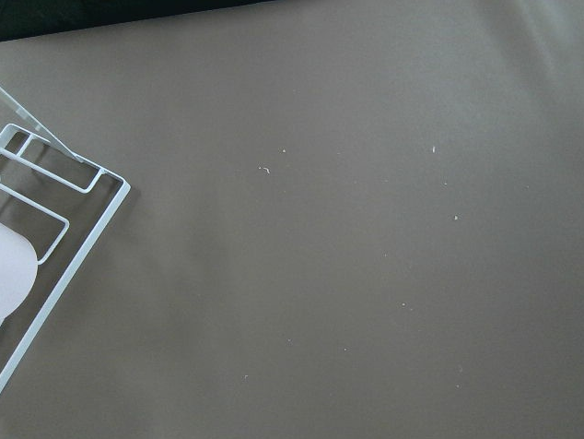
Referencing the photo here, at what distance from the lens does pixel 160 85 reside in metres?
0.433

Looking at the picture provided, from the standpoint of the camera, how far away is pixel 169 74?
437 millimetres

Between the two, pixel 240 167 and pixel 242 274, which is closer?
pixel 242 274

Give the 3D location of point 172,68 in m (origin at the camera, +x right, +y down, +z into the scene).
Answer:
(-0.122, -0.154, 0.439)

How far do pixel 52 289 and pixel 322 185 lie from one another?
0.257m

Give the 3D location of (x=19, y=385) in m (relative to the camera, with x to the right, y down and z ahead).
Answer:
(-0.224, 0.136, 0.351)

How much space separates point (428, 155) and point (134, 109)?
0.960 feet

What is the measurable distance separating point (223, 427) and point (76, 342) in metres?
0.143

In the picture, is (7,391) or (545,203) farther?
(545,203)

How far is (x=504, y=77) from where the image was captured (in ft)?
1.463

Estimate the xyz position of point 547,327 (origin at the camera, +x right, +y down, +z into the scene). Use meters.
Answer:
(0.225, 0.095, 0.374)

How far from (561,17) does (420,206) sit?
0.925 ft

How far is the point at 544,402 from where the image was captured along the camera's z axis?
1.169ft

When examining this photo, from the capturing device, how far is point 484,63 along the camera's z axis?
45.0cm

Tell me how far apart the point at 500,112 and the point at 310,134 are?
0.195m

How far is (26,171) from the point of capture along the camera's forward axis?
402 millimetres

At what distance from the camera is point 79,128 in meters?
0.418

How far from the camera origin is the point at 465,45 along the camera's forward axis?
0.456 meters

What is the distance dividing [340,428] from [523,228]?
0.245m

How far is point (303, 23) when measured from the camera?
45.9 centimetres

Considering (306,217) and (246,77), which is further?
(246,77)
